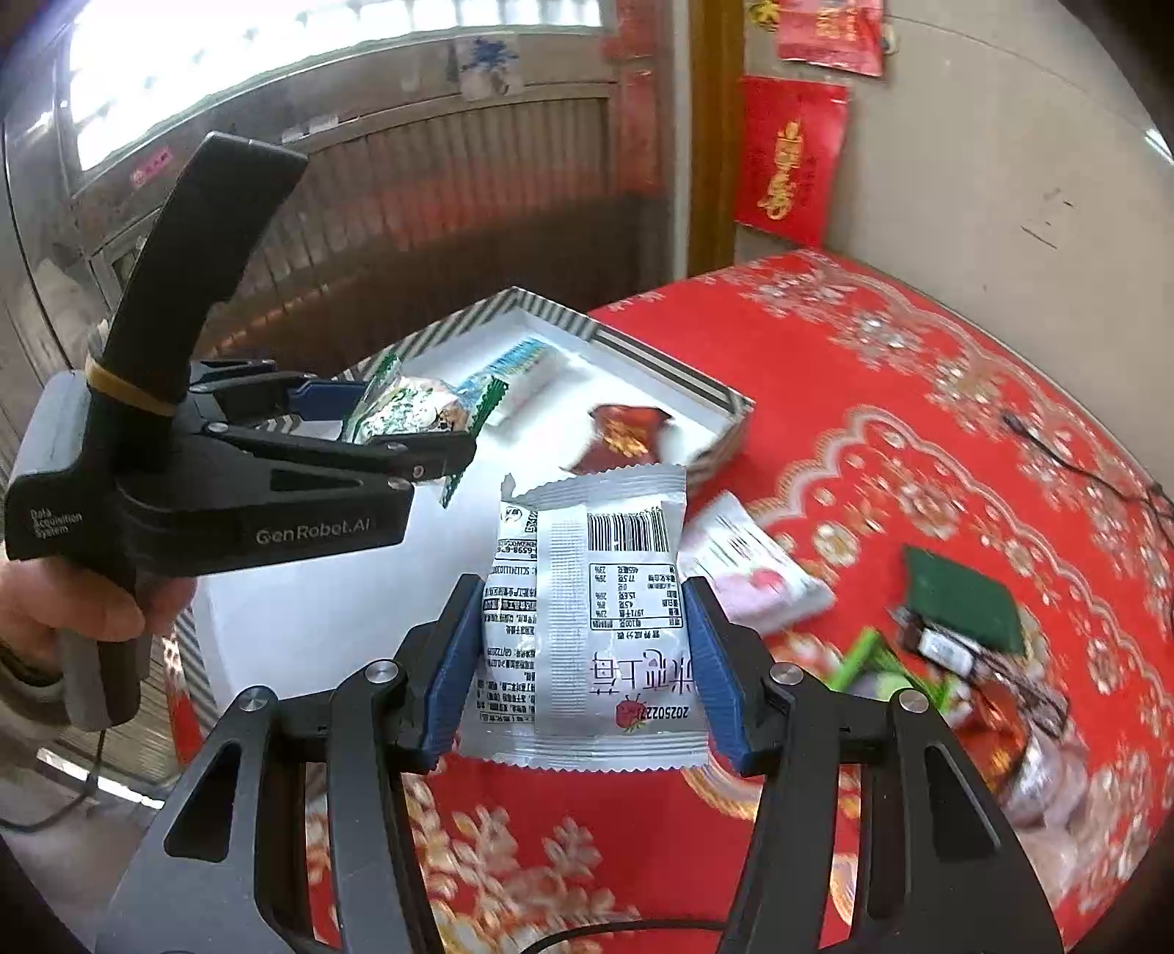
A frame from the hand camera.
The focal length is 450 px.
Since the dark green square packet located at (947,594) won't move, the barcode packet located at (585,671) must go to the right in the image to meet it.
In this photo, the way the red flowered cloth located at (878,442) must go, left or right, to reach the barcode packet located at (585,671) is left.
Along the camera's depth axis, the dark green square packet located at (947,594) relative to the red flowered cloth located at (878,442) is closer.
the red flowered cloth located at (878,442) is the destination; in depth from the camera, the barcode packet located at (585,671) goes farther
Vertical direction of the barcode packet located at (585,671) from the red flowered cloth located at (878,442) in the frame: down
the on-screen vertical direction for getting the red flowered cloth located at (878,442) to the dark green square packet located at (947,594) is down
